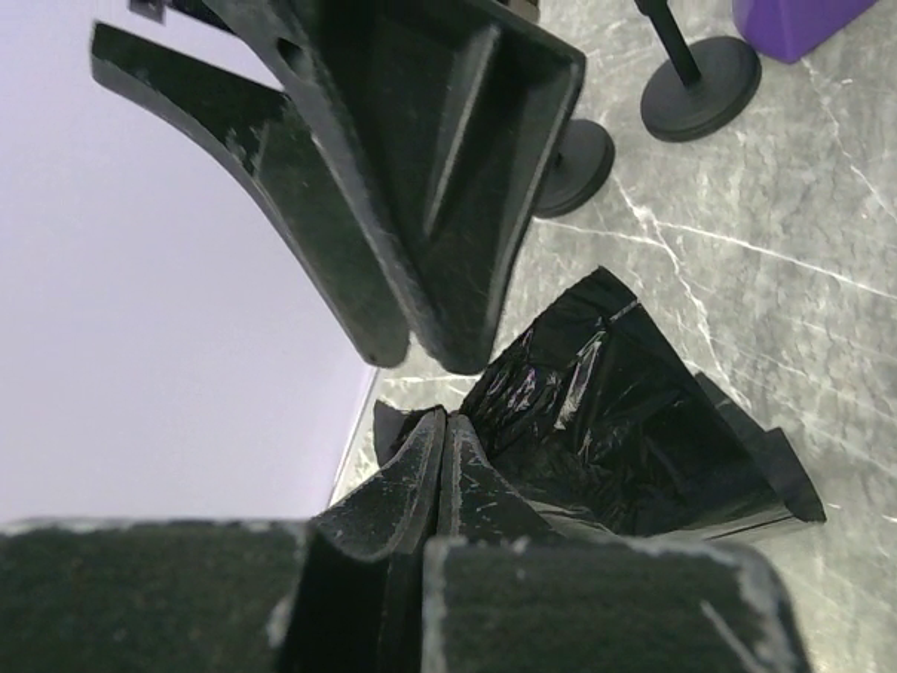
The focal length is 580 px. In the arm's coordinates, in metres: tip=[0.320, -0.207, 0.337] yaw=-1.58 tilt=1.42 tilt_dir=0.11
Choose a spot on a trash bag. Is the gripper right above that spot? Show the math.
Trash bag: pixel (588, 415)
Spot straight below the gripper: (510, 456)
Offset right in the image ≈ 0.021 m
Offset up in the image ≈ 0.010 m
Image right, in the arm's axes = (cos(yaw), sin(yaw)) = (cos(-1.58), sin(-1.58)) = (-0.009, -1.000)
Image up, in the arm's axes = (-sin(yaw), cos(yaw)) = (1.000, -0.009)
Move = offset right × image right + offset up × image up = 0.021 × (-0.009, -1.000) + 0.010 × (1.000, -0.009) = (0.010, -0.021) m
Target = tip + move = (0.320, -0.207) + (0.010, -0.021) = (0.330, -0.228) m
Distance to move = √(0.010² + (-0.021)²) = 0.023 m
Lined up (within 0.02 m)? 0.023 ≥ 0.02, so no
